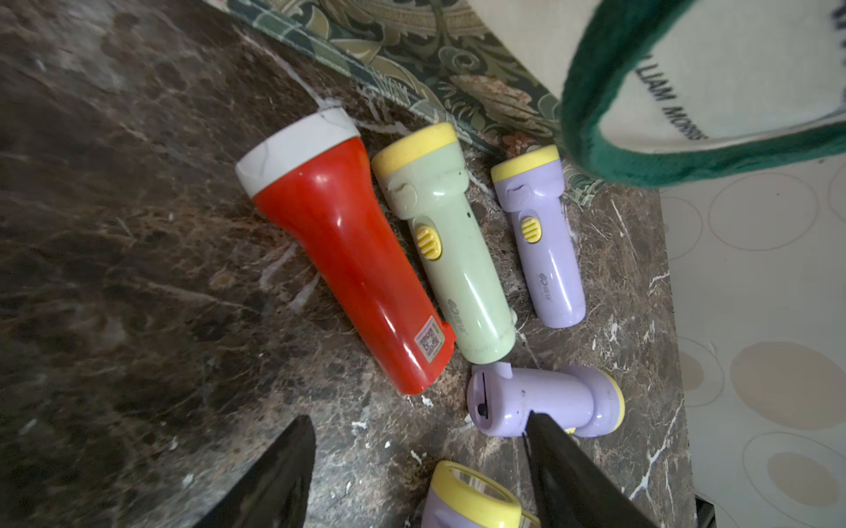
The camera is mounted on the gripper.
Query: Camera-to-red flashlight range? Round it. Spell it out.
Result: Twelve centimetres
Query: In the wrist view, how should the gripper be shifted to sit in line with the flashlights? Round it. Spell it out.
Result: Right one centimetre; up three centimetres
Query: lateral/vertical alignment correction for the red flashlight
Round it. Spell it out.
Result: Left three centimetres; up four centimetres
